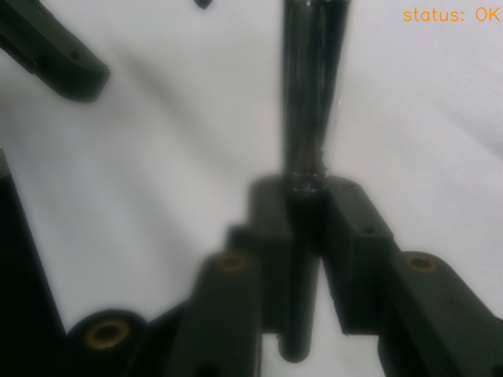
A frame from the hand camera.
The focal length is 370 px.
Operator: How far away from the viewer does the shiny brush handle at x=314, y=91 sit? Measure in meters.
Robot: ~0.076 m
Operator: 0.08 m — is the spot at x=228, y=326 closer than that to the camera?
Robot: yes
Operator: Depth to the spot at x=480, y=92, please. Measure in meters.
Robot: ~0.254 m
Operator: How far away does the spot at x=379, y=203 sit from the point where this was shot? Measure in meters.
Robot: ~0.212 m
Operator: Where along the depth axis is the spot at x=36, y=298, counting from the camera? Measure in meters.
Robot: ~0.253 m
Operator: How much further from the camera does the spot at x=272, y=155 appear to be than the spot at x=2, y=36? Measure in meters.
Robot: ~0.110 m
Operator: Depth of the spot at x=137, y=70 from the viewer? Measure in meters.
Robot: ~0.288 m
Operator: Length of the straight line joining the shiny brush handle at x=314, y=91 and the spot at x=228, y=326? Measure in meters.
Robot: ~0.049 m
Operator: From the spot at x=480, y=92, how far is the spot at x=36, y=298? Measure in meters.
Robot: ~0.343 m
